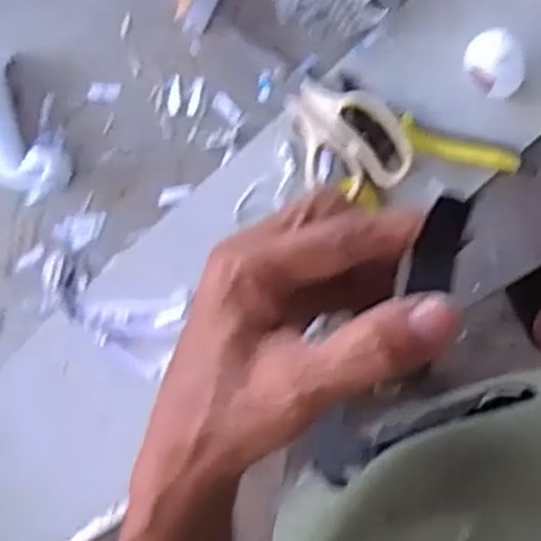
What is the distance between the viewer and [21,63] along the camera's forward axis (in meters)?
0.64

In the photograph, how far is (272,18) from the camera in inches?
23.18

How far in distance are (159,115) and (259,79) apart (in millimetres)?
83

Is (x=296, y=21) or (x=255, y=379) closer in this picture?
(x=255, y=379)

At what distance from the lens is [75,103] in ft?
2.05

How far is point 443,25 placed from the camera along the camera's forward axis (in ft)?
1.85

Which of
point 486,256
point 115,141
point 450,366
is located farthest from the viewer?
point 450,366

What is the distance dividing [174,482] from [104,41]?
42.0 centimetres

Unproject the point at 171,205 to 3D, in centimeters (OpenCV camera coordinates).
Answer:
(-7.4, -5.0, 60.9)

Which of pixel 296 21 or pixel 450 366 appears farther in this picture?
pixel 450 366

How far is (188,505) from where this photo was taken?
30.5 centimetres

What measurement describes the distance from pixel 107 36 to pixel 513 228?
0.34 meters

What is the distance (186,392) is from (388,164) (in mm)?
311

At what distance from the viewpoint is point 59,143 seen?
63.3 cm

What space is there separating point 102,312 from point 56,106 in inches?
6.49

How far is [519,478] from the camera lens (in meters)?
0.32

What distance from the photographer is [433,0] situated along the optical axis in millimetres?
566

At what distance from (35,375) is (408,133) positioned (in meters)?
0.35

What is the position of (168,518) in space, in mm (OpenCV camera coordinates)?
(-37, 93, 307)

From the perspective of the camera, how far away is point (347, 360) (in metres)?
0.27

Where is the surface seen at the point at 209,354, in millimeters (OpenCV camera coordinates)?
(-22, 31, 297)

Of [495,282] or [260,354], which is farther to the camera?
[495,282]

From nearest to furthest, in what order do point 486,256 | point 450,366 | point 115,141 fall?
point 486,256
point 115,141
point 450,366
